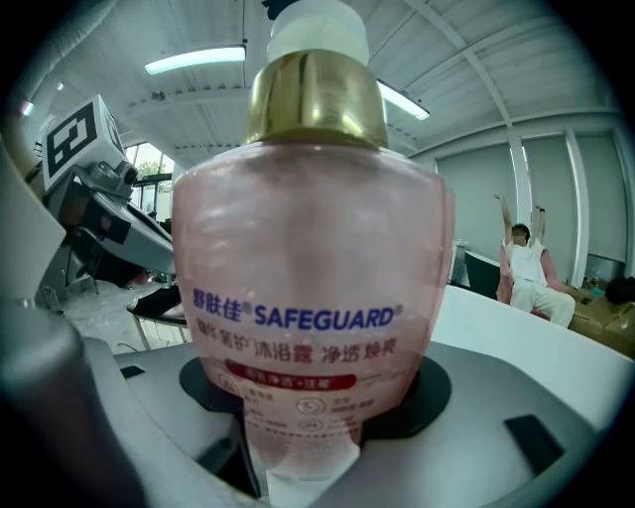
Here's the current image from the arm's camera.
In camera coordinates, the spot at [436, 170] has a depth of 2.34 metres.
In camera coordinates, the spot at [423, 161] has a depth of 2.55 metres.
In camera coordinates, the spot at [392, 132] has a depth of 2.15 metres.
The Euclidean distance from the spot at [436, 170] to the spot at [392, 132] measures 1.17 metres.
